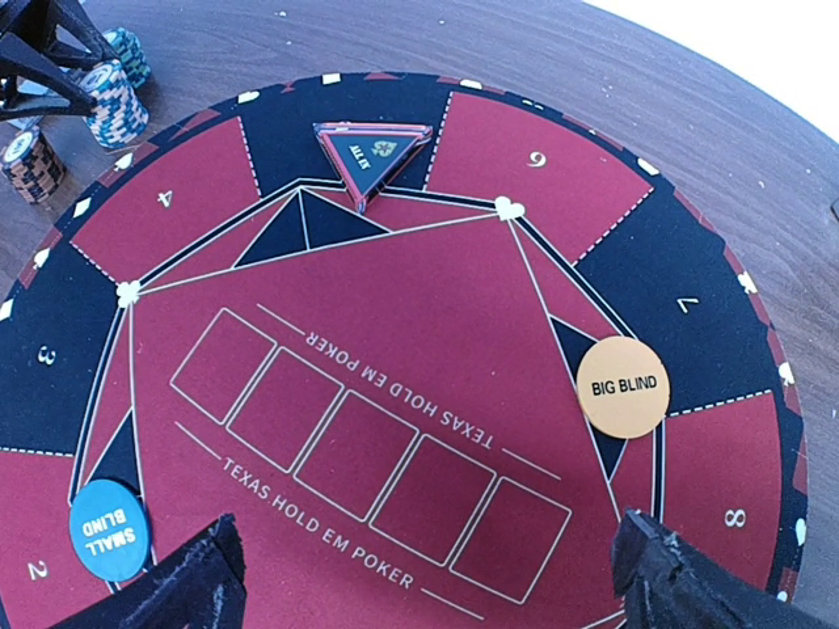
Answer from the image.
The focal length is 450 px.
How far off are the gripper fingertips from the blue disc @ (109, 523) in centimeters? Return JSON.
=> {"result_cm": 16.2}
